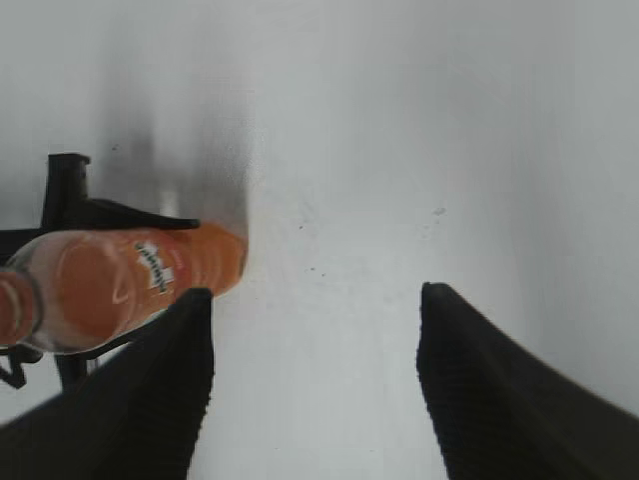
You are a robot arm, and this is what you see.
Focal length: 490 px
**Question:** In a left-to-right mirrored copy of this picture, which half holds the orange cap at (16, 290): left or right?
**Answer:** right

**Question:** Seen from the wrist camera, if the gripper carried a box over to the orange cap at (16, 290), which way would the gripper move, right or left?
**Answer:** left

